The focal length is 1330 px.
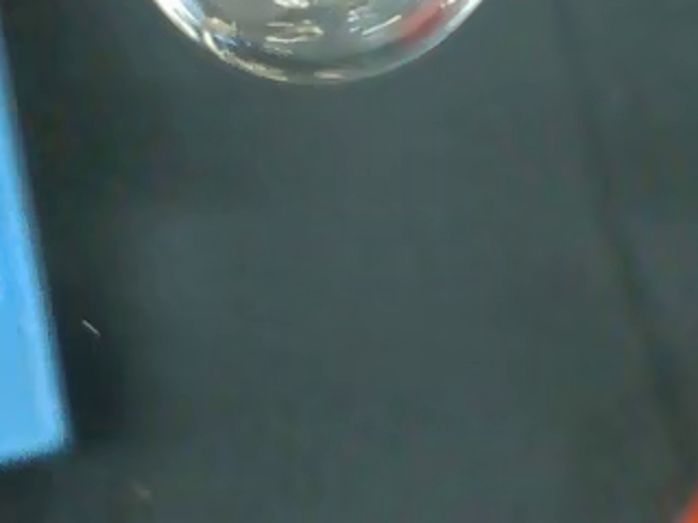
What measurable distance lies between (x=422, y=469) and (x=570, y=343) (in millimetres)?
47

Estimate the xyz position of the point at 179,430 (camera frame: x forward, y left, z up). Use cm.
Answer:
(30.9, 3.9, -3.9)

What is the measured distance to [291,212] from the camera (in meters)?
0.33

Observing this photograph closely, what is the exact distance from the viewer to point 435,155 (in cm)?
33.1

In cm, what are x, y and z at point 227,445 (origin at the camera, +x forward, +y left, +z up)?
(30.8, 2.8, -4.2)

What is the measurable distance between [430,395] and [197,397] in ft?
0.18

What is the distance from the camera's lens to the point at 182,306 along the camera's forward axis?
319 mm

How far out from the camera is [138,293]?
319 mm

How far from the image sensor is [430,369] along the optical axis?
0.32 meters

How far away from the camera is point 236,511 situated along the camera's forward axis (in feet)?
0.99

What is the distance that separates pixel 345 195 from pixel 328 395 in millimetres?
51

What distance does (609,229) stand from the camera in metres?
0.33

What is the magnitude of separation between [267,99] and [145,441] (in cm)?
9.2

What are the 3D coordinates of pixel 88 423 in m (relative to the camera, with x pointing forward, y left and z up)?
(0.308, 0.060, -0.037)

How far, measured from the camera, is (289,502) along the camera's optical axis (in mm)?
304

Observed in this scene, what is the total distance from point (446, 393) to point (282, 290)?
0.05 m

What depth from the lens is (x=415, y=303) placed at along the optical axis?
320 millimetres

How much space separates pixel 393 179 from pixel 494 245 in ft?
0.10
